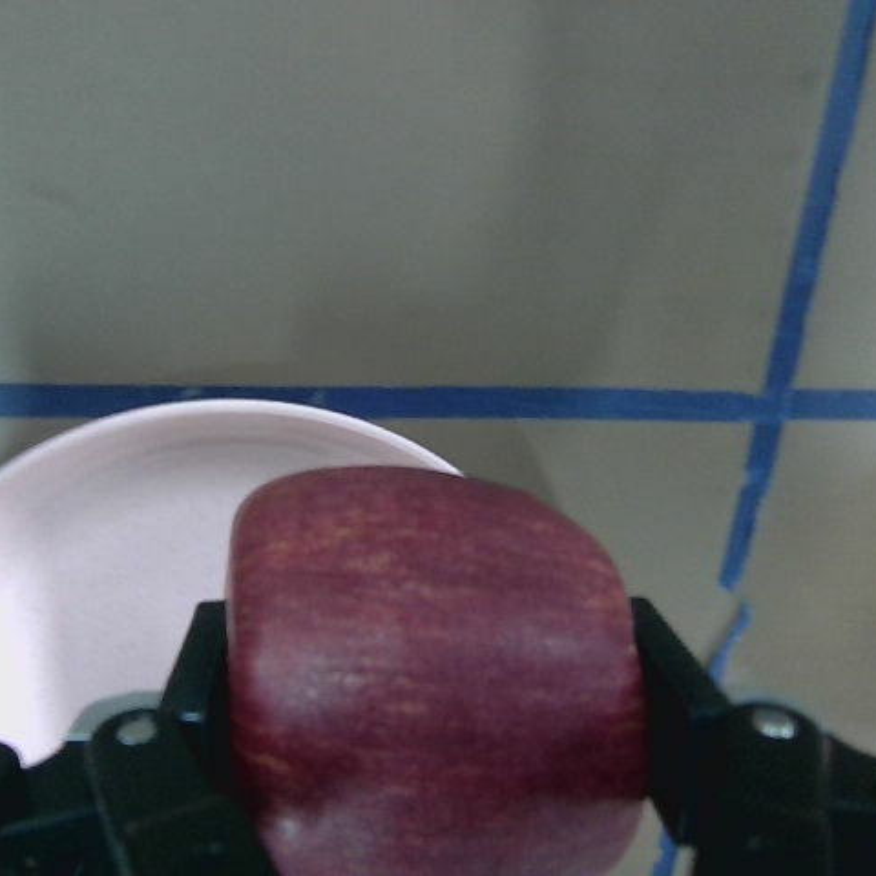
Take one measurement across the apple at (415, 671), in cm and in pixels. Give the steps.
Physical span ≈ 6.1 cm
Edges: (230, 671), (639, 671)
Span in the image = 639 - 230 = 409 px
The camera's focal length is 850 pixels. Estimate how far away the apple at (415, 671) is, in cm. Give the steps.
Distance = focal length × physical span / span in the image = 850 × 6.1 / 409 = 12.7 cm
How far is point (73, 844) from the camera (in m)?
0.10
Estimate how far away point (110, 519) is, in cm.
24.3
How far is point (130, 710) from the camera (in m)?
0.11
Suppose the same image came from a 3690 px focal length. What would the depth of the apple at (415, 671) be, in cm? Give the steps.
Distance = focal length × physical span / span in the image = 3690 × 6.1 / 409 = 55.0 cm
